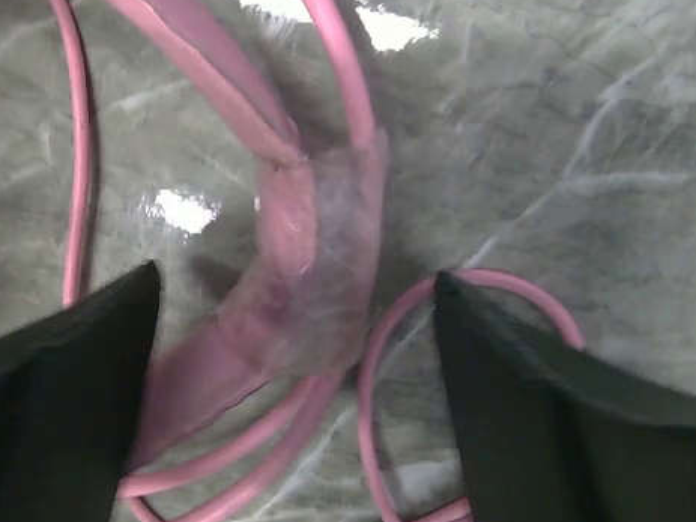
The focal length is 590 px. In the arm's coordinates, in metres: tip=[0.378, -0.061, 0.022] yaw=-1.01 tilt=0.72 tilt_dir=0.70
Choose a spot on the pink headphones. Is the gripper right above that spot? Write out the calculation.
Pink headphones: at (293, 316)
Going straight down, the gripper lands at: (296, 281)
Gap right in the picture ~ 0.005 m
Gap up in the picture ~ 0.003 m
Picture right, in the arm's axes = (cos(yaw), sin(yaw)) = (cos(-1.01), sin(-1.01)) = (0.532, -0.847)
Picture up, in the arm's axes = (-sin(yaw), cos(yaw)) = (0.847, 0.532)
Move = gap right * picture right + gap up * picture up = 0.005 * (0.532, -0.847) + 0.003 * (0.847, 0.532) = (0.005, -0.003) m
Goal = tip + move = (0.378, -0.061) + (0.005, -0.003) = (0.383, -0.064) m
Length of the move = sqrt(0.005**2 + (-0.003)**2) = 0.006 m
Lined up (within 0.02 m)? 0.006 < 0.02, so yes
